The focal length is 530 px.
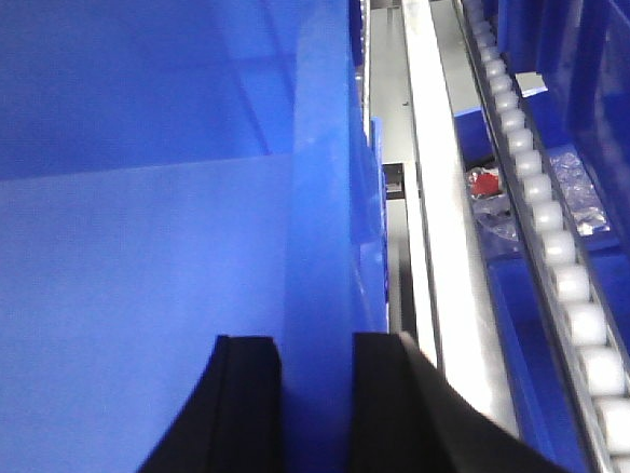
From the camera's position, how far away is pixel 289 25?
0.786 ft

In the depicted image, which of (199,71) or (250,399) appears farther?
(199,71)

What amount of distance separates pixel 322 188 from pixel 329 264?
17 mm

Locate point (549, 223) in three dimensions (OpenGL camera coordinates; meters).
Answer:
(0.191, 0.011, -0.439)

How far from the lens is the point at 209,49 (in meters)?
0.26

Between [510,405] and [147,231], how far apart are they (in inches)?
9.59

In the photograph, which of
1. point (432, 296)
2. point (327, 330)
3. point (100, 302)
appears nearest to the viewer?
point (327, 330)

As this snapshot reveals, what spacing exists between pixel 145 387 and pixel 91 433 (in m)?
0.04

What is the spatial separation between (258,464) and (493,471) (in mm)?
31

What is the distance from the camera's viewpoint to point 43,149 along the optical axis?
32.2 cm

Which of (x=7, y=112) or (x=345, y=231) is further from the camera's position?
(x=7, y=112)

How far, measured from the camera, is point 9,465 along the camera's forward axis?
277 mm

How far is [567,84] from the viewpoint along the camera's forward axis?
46.3 cm

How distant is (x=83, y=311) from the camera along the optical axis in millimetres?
300

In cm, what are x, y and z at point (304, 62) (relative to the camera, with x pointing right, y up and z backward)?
(-0.3, 4.7, -14.3)

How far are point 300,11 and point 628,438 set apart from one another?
306 millimetres

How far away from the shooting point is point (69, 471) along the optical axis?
0.848 feet

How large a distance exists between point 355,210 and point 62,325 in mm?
212

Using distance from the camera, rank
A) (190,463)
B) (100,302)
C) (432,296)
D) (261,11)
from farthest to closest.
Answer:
(432,296)
(100,302)
(261,11)
(190,463)

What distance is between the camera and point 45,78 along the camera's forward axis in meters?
0.26

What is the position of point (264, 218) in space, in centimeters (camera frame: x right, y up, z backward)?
(-2.9, 1.0, -30.4)

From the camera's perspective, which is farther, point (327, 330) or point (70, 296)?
point (70, 296)

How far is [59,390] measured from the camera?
30.2 centimetres
